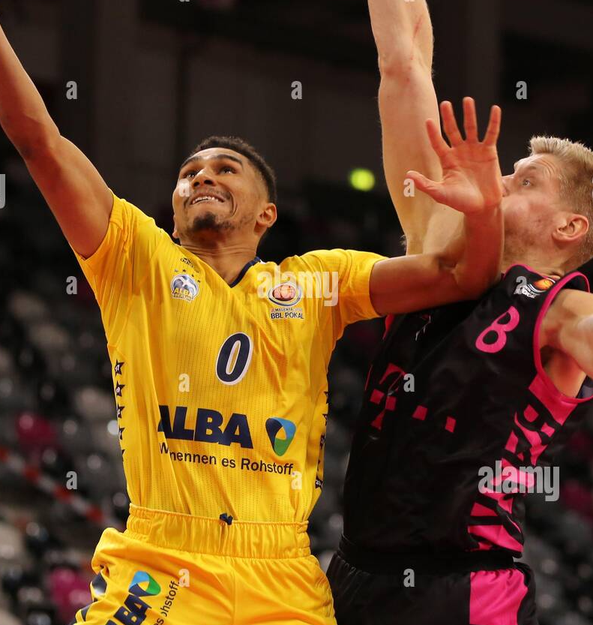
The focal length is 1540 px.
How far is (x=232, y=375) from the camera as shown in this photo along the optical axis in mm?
3968

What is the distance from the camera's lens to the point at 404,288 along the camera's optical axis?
4.11 meters

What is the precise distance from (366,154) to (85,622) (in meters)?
15.9

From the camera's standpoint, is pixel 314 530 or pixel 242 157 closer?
pixel 242 157

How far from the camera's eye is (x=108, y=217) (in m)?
4.04

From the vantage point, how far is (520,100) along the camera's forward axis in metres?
19.4

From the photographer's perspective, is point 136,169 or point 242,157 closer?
point 242,157

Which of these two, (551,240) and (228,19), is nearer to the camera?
(551,240)

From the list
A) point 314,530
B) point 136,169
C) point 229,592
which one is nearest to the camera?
point 229,592

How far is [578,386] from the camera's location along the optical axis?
159 inches

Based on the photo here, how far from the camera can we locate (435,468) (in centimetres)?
400

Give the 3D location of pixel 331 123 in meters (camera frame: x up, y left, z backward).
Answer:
(2.34, -0.44, -19.06)

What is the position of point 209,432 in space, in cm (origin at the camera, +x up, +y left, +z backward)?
(-31, 22, -392)

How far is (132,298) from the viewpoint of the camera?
407cm

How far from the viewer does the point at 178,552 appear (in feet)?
12.6

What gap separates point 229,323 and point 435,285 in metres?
0.56

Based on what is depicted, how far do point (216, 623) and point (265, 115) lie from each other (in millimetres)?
15022

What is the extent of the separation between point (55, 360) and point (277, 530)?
28.3ft

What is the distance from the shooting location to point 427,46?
15.8 ft

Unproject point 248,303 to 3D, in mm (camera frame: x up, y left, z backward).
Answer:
(24, 128, -4110)

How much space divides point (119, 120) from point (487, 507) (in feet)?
33.6

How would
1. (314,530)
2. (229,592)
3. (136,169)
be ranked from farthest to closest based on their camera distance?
(136,169) > (314,530) > (229,592)

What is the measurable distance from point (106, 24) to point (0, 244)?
7.24 feet
